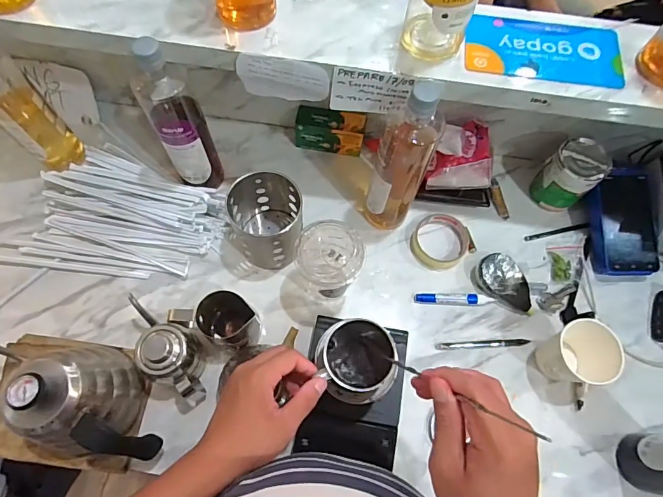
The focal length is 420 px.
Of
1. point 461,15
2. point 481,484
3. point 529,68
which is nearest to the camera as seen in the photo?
point 481,484

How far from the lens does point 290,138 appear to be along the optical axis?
0.753 meters

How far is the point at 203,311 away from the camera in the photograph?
1.786ft

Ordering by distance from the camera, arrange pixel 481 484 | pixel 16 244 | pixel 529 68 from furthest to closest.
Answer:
pixel 16 244 → pixel 529 68 → pixel 481 484

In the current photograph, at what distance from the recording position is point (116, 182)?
2.214ft

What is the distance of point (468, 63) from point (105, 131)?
0.602 m

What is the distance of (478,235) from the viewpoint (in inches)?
26.93

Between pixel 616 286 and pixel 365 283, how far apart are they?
1.268ft

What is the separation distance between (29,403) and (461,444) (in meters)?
0.426

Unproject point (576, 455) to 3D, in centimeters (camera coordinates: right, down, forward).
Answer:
(32.1, 27.1, 56.3)

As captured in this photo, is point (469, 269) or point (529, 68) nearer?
point (529, 68)

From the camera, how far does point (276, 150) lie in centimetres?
74.3

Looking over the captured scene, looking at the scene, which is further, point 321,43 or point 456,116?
point 456,116

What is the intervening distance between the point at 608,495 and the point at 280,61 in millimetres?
674

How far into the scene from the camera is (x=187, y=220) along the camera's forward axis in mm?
641

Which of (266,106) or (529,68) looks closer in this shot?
(529,68)

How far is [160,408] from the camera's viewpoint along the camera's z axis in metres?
0.573

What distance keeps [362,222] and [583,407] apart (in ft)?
1.327

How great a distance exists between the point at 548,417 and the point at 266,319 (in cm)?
41.3

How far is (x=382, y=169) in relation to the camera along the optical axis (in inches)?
21.98

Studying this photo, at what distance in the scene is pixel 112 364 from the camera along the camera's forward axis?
1.791 ft

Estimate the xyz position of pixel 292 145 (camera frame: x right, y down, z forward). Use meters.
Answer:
(-0.070, -0.184, 0.751)

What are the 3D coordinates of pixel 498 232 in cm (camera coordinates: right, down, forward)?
(26.7, -2.5, 68.8)
